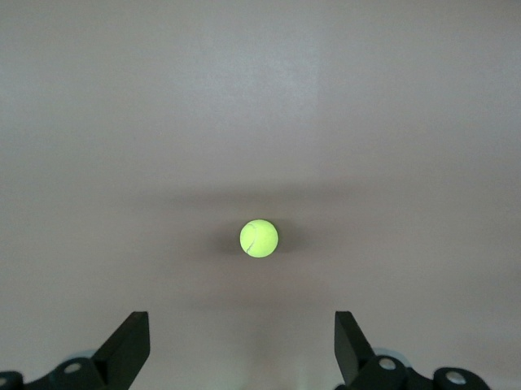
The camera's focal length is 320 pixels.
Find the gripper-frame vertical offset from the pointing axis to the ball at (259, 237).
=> Go 0.031 m down.
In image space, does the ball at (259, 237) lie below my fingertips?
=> No.
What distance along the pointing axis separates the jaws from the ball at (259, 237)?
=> Around 0.343 m forward.
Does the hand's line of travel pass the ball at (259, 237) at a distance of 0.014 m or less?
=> No.
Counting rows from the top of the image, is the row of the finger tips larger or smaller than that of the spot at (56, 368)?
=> The row number is smaller for the finger tips.
